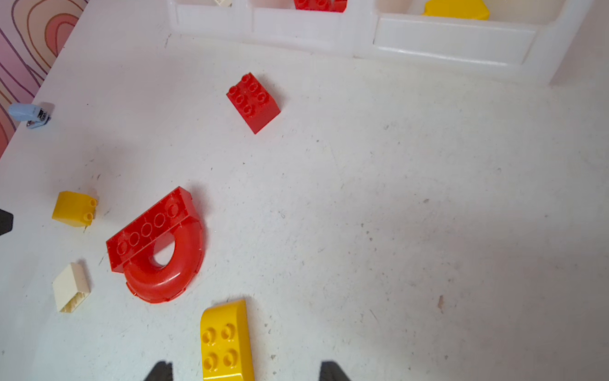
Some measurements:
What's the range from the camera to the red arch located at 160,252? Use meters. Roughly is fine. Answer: 0.28
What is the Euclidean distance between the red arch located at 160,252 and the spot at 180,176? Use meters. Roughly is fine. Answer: 0.08
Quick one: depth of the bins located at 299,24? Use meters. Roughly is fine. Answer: 0.28
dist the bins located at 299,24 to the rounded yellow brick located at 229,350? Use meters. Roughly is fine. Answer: 0.25
